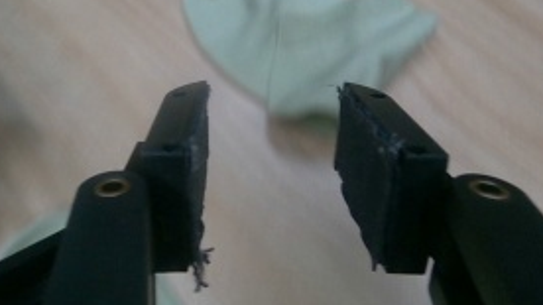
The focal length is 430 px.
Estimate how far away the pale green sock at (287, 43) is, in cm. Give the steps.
Actual size ≈ 11.3 cm
Opposite edges: (189, 23), (401, 67)
Size in pixels = √((401 − 189)² + (67 − 23)²) = 217 px
Distance = focal length × actual size ÷ size in pixels = 430 × 11.3 ÷ 217 = 22.4 cm
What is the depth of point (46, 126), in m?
0.215
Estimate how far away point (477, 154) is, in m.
0.201
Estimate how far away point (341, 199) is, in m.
0.195
